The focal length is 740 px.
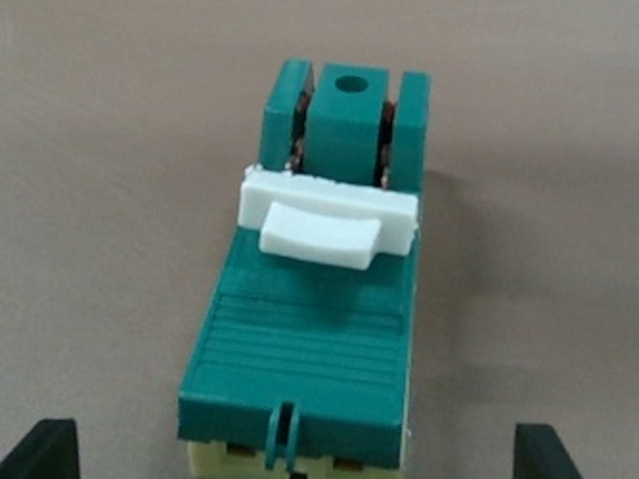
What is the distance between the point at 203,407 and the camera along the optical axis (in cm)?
14.2

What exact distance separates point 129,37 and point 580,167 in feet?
0.62

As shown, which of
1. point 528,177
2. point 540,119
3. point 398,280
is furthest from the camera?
point 540,119

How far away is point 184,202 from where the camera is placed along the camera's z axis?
23.0 centimetres

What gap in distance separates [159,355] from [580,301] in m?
0.11

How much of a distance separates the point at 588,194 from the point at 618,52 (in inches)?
4.23

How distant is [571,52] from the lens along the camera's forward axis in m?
0.31

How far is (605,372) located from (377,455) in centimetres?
7.3

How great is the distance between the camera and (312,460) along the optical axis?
148 millimetres

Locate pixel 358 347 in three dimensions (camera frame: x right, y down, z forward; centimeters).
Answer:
(0.8, 2.1, 14.9)

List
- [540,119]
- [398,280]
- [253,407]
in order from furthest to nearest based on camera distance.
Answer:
[540,119]
[398,280]
[253,407]

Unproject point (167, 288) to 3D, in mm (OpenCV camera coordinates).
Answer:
(-41, 13, 202)

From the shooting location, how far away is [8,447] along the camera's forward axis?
0.17 meters

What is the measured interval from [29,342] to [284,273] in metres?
0.07

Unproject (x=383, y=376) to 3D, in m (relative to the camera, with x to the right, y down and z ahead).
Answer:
(0.012, 0.026, 0.145)

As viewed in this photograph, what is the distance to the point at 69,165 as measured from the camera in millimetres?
242

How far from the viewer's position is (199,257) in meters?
0.21

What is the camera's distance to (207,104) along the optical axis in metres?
0.27

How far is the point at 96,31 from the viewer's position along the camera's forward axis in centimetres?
31.2

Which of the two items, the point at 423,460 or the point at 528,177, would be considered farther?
the point at 528,177

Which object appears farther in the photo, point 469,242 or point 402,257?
point 469,242

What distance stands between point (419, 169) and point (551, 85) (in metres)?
0.13
